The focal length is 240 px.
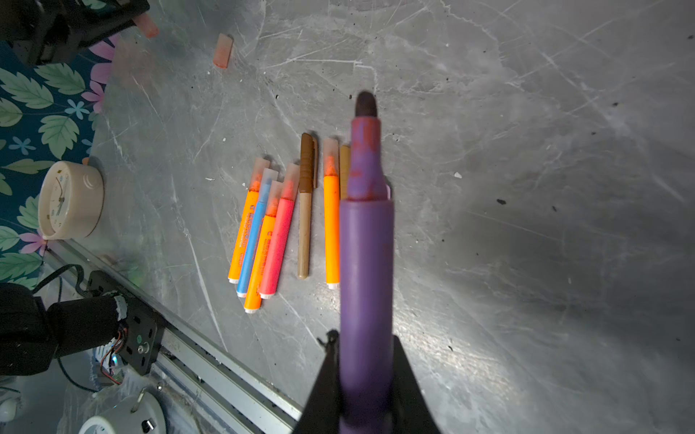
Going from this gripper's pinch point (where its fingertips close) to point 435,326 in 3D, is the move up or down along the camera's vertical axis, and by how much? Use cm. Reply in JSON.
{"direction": "down", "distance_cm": 3.4}

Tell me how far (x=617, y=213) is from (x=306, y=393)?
0.28 m

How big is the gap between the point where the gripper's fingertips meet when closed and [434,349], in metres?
0.12

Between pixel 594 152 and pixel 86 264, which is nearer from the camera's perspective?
pixel 594 152

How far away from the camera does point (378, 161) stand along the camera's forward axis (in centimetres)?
6.4

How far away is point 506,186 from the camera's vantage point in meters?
0.18

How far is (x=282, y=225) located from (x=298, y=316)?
0.09 metres

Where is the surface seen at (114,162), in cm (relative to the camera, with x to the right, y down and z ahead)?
(-41.9, -7.9, 41.8)

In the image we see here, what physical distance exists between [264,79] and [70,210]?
38.8 cm

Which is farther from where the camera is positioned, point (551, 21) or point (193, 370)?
point (193, 370)

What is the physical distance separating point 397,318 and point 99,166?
57.5 centimetres

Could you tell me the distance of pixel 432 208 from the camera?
0.20 m

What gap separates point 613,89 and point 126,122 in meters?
0.62

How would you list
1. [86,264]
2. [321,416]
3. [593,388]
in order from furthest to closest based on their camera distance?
[86,264] > [593,388] > [321,416]

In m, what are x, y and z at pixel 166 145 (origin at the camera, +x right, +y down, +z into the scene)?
(-0.285, -0.091, 0.362)

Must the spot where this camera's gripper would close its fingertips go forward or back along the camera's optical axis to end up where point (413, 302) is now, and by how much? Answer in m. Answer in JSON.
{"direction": "forward", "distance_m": 0.107}

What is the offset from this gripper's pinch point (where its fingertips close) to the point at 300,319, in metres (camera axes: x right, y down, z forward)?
(-0.058, 0.050, 0.147)

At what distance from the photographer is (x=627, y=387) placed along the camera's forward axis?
0.15 m

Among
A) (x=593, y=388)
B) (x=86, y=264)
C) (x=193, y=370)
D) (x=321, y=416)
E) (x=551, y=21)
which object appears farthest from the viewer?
(x=86, y=264)

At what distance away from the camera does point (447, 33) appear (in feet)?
0.69

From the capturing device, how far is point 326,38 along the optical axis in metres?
0.26

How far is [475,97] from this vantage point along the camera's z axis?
198mm

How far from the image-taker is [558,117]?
17.5cm

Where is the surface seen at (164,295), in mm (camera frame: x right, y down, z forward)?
(-264, 106, 330)

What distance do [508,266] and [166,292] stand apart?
404 mm

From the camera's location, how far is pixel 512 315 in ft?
0.57
